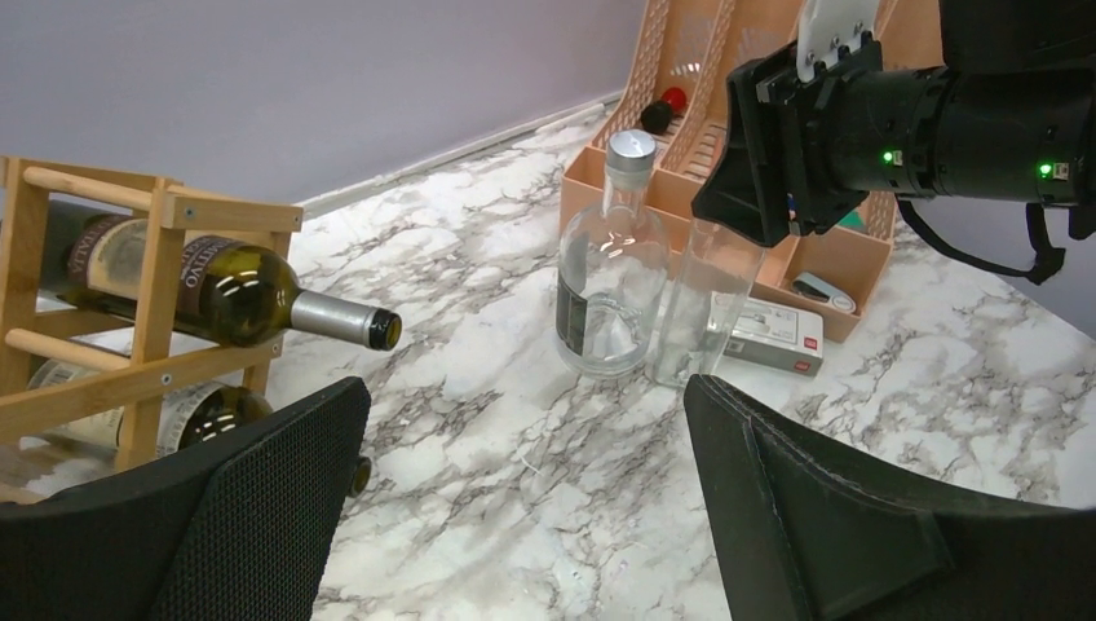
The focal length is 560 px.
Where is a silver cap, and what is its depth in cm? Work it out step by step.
Position in the image: (633, 148)
Endpoints: (608, 151), (655, 151)
Apparent size = 655 - 608 = 47 px
True size ≈ 3.2 cm
Distance from the camera = focal length × true size / apparent size = 560 × 3.2 / 47 = 38.1 cm
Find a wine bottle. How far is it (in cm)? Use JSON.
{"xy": [207, 408], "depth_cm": 38.8}
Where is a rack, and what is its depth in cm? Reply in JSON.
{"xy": [184, 210], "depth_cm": 33.0}
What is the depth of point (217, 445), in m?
0.095
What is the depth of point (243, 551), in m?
0.088
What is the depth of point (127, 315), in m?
0.390
